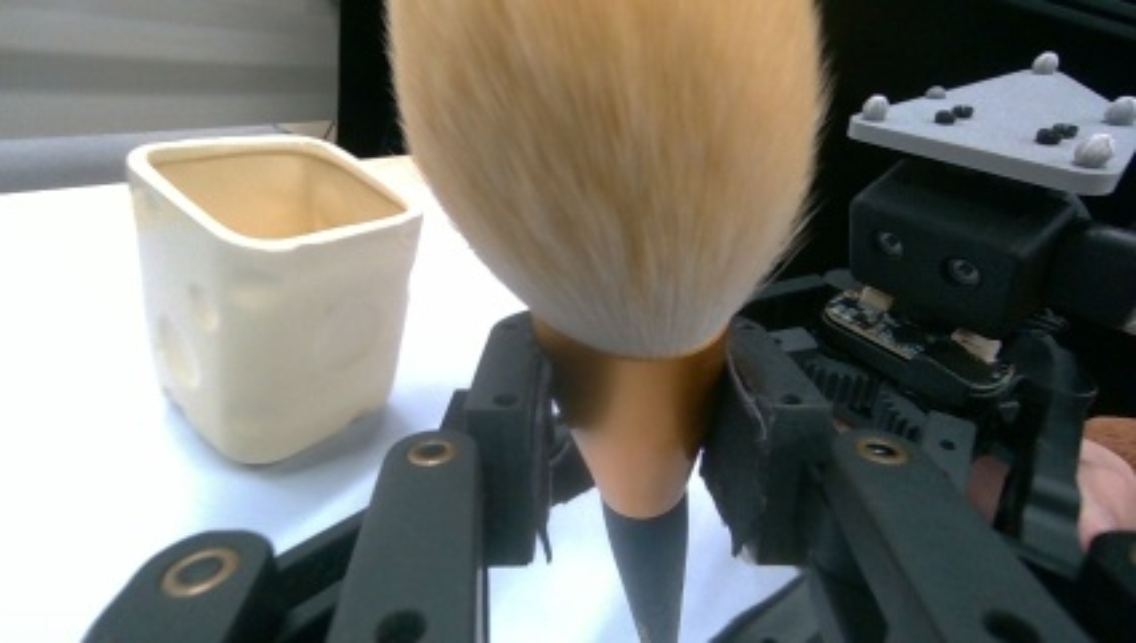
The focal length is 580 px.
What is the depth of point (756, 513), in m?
0.076
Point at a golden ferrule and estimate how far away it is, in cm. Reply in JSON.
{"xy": [633, 403], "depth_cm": 8.6}
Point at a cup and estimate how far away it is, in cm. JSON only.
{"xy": [258, 271], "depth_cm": 18.3}
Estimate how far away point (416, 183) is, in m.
0.567
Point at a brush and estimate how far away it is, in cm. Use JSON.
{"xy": [612, 116], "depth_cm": 5.7}
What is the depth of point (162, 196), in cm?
18.7
